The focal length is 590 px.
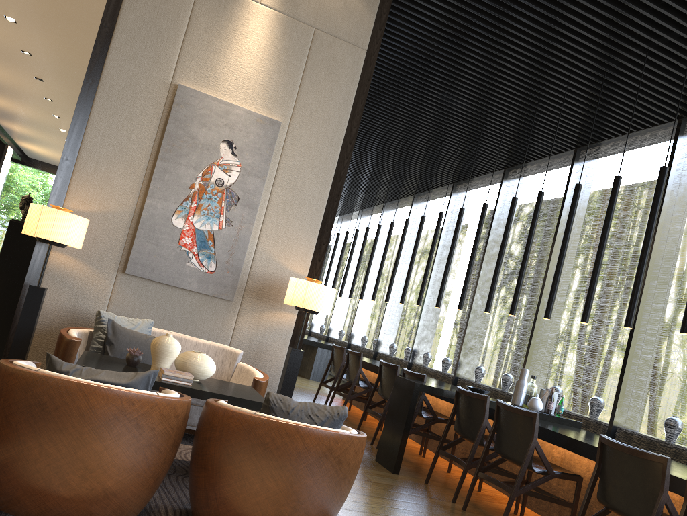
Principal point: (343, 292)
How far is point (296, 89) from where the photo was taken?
488cm

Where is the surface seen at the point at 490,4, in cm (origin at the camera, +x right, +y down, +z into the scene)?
(123, -243, 500)

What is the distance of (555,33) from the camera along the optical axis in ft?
16.7

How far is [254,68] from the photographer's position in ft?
15.6

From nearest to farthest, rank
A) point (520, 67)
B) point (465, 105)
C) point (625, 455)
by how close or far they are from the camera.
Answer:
1. point (625, 455)
2. point (520, 67)
3. point (465, 105)

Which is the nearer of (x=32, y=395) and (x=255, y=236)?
(x=32, y=395)

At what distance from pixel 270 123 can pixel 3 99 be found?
42.5 feet

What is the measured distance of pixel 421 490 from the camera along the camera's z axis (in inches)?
178

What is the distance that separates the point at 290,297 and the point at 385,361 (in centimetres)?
675

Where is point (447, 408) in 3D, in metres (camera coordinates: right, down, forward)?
(1.11, 1.23, 6.37)

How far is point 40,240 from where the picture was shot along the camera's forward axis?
3.94m

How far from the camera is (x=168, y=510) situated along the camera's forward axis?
9.14ft

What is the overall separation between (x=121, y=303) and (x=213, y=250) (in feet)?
2.59

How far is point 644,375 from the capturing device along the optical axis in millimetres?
5679

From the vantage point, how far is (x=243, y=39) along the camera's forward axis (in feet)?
15.5

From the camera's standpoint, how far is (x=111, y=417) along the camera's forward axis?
2226 mm

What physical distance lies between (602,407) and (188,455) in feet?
14.0

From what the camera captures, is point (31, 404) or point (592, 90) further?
point (592, 90)

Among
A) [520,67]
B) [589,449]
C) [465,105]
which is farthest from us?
[465,105]

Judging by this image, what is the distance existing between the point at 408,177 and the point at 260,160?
6.16 metres

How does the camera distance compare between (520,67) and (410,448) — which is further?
(410,448)

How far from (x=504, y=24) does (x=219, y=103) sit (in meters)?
2.58

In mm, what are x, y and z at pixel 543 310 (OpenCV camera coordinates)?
(2450, 206, 7292)
